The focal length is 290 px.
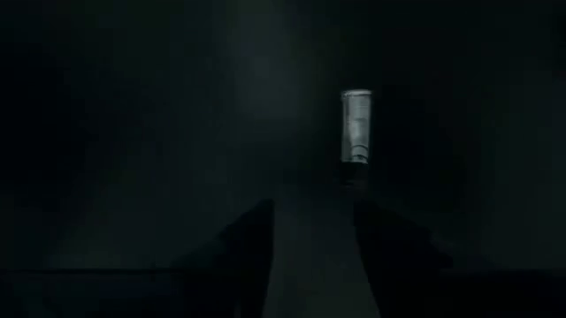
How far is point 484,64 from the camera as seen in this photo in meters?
0.12

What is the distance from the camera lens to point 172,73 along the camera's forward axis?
0.491 feet

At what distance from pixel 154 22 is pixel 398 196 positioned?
0.492ft

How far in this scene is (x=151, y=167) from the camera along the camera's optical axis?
16.1cm

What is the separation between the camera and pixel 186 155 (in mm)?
155

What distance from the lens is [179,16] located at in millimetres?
144

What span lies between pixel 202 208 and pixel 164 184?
0.086 feet

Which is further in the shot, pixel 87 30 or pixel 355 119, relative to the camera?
pixel 87 30

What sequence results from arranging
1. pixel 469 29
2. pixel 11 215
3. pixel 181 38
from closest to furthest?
pixel 469 29 < pixel 181 38 < pixel 11 215

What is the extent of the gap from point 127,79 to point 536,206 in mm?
207

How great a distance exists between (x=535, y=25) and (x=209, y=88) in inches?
5.63

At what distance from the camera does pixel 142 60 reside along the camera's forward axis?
152 millimetres

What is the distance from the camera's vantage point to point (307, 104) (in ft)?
0.45

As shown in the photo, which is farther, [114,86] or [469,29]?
[114,86]

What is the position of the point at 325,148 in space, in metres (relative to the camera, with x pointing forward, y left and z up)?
(0.139, -0.020, 0.006)

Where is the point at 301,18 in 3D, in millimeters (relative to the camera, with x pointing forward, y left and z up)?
(132, -7, 65)

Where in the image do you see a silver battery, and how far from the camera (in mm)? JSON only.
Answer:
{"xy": [355, 126], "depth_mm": 126}

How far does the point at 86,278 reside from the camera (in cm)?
3.5
